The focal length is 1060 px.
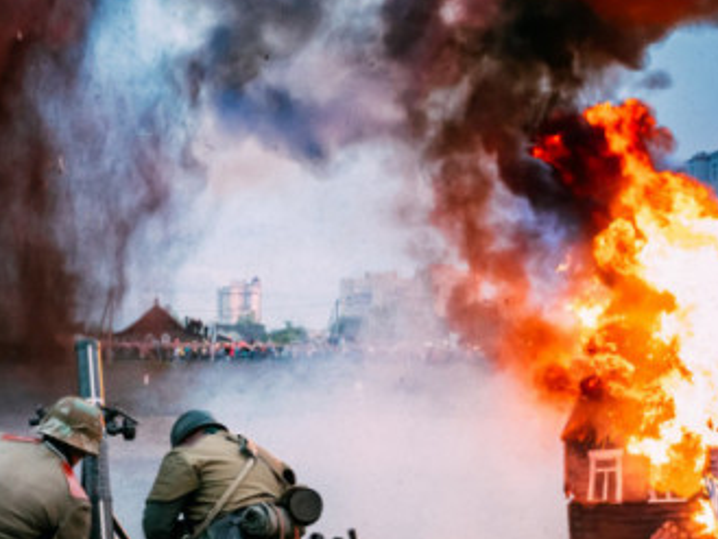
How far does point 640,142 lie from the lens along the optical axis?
2445 centimetres

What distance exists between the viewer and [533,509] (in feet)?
113

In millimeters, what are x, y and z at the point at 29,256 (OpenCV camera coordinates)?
(-8313, -311, 26297)

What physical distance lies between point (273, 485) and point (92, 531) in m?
1.59

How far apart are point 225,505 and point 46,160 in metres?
17.5

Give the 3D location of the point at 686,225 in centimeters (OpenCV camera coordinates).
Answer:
(656, -92, 2225)

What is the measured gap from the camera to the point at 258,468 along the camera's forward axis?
941 cm

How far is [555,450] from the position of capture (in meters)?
43.4

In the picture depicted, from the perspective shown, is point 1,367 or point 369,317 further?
point 369,317

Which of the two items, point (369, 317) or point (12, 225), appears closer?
point (12, 225)

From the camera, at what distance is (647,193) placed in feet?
76.6

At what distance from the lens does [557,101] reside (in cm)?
2821

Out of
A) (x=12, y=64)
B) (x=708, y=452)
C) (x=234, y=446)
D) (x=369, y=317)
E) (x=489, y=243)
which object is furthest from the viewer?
(x=369, y=317)

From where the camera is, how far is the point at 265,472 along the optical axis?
30.9ft

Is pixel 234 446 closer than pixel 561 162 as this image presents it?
Yes

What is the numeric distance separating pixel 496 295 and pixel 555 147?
10.1m

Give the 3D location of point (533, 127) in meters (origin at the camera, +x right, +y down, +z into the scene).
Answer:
(4.50, -3.71, 28.04)

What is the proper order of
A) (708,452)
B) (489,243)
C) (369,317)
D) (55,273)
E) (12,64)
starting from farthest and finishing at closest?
1. (369,317)
2. (489,243)
3. (55,273)
4. (12,64)
5. (708,452)

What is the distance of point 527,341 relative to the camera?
4017 cm

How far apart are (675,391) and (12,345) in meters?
17.2

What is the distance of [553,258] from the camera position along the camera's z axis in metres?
31.3

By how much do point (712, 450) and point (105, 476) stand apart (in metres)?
13.0

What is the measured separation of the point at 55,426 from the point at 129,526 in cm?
1862
